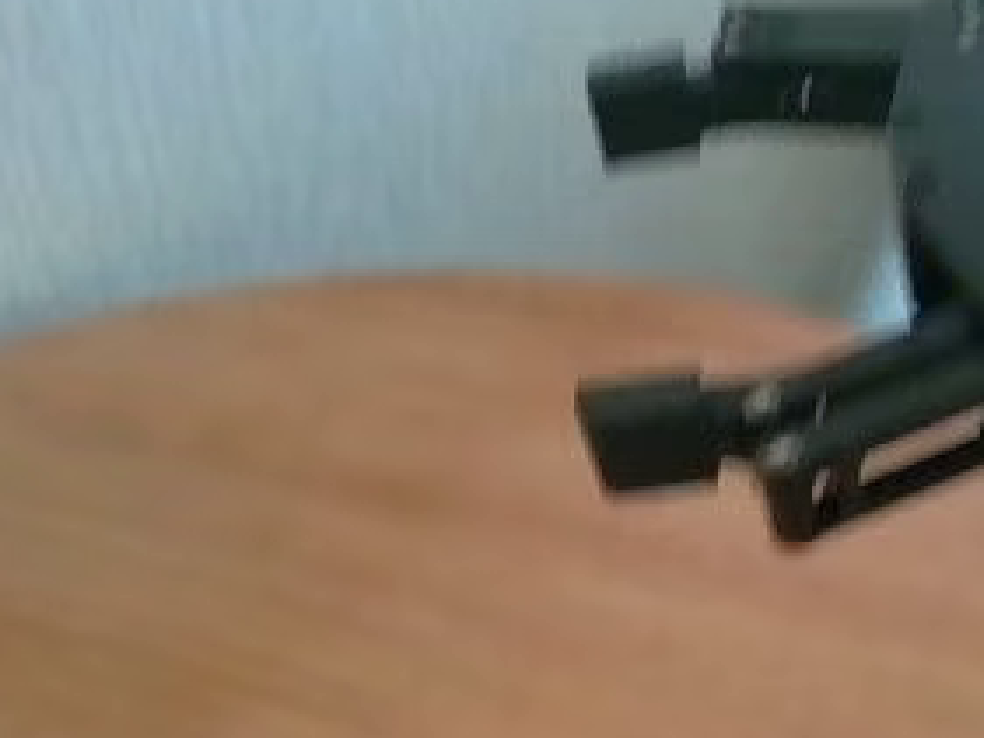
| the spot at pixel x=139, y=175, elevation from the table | 19 mm |
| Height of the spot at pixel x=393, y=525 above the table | 0 mm |
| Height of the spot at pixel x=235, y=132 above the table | 18 mm |
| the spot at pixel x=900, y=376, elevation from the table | 174 mm |
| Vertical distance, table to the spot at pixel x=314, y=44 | 38 mm |
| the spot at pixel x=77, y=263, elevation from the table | 0 mm |
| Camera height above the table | 285 mm |
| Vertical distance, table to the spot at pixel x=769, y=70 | 184 mm |
